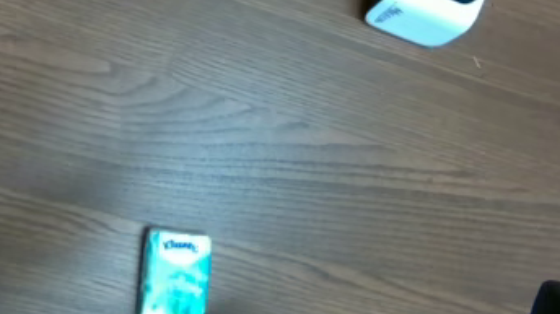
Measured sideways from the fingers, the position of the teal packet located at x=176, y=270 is 0.040 metres left.
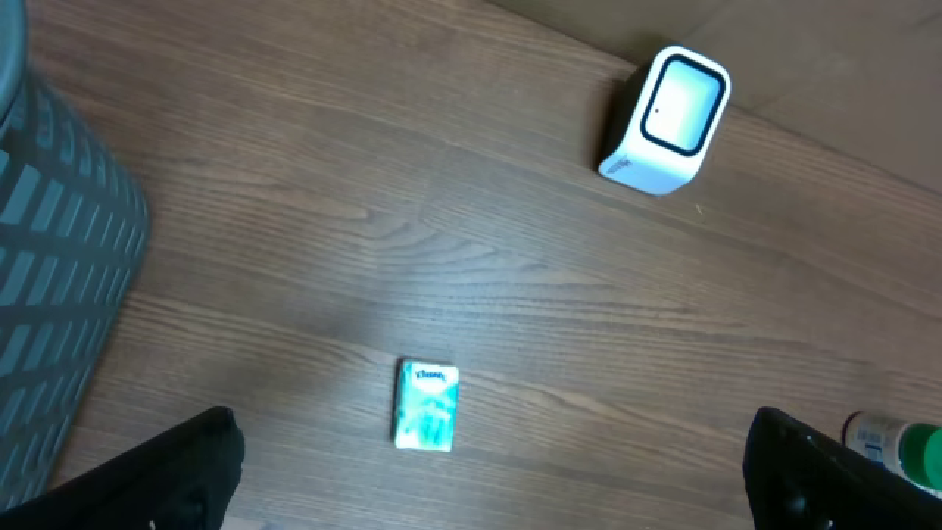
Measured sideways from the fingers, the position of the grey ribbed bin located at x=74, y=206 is 0.208 metres left.
